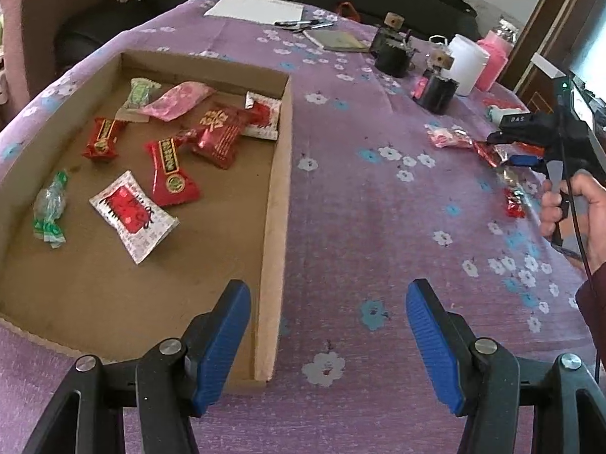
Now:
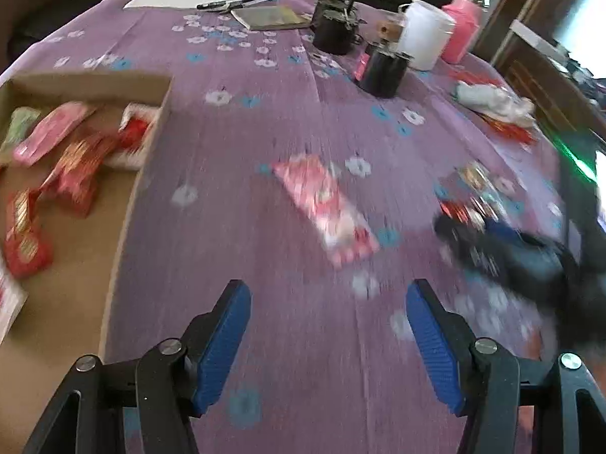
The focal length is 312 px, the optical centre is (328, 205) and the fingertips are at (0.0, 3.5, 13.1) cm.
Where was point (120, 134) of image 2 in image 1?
[250, 111]
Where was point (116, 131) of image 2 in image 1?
[245, 109]
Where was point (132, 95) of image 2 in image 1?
[249, 84]
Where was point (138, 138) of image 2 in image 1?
[265, 117]
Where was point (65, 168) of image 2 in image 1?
[207, 128]
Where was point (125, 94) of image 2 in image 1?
[243, 83]
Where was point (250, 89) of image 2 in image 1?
[339, 96]
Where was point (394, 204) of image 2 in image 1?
[454, 189]
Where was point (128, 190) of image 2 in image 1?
[268, 153]
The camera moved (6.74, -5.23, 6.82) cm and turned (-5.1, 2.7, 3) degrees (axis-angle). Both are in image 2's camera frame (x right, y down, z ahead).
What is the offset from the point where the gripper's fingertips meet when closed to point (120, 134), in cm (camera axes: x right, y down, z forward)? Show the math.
Match in image 1: (250, 111)
Lens distortion: too large to triangulate
Estimated depth ≈ 19.3 cm
Right of the camera ≈ -15.7 cm
Down from the camera ≈ -5.4 cm
From the fingertips = (right, down, depth) − fingertips = (-15.7, -5.4, 19.3) − (0.0, 3.5, 13.1) = (-15.7, -8.9, 6.2) cm
Is that point where the fingertips would close? no
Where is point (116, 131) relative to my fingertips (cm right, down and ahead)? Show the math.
Match in image 1: (245, 109)
Lens distortion: too large to triangulate
Estimated depth ≈ 19.4 cm
Right of the camera ≈ -16.2 cm
Down from the camera ≈ -5.7 cm
From the fingertips = (right, down, depth) − fingertips = (-16.2, -5.7, 19.4) − (0.0, 3.5, 13.1) = (-16.2, -9.2, 6.3) cm
Is that point where the fingertips would close? no
